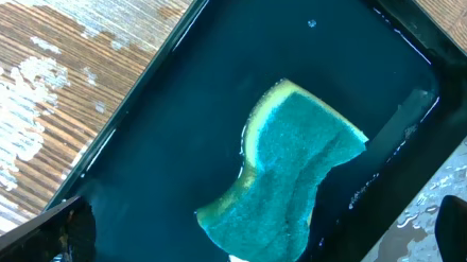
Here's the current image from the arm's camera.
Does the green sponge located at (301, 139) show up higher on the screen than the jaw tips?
yes

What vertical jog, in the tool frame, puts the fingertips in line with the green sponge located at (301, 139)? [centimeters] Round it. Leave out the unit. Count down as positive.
4

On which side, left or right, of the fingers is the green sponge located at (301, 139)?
right

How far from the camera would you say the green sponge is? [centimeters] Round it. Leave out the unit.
21

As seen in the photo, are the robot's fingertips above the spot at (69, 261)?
yes

